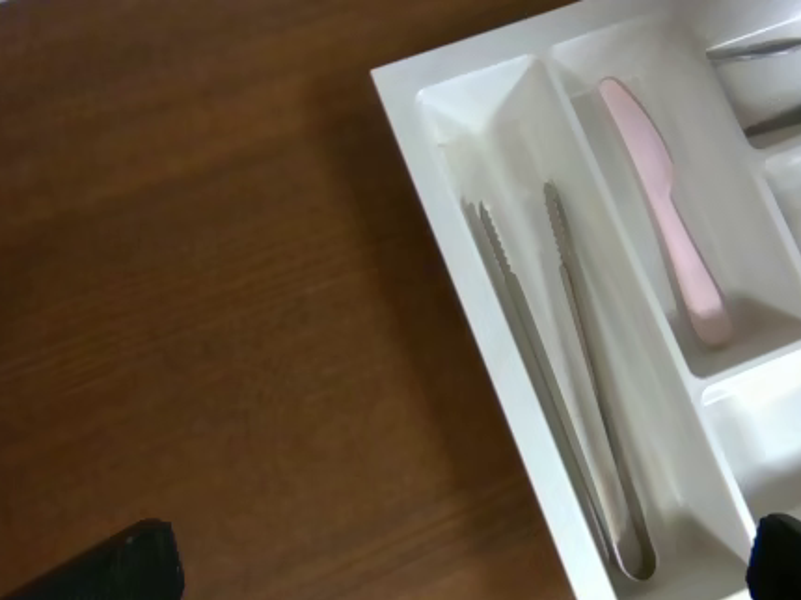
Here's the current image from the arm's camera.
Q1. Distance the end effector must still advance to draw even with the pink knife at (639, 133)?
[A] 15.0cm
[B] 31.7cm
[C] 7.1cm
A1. [B]

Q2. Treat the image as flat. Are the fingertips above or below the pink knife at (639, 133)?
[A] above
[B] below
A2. [B]

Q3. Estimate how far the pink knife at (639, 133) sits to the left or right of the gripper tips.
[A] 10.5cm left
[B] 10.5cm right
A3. [B]

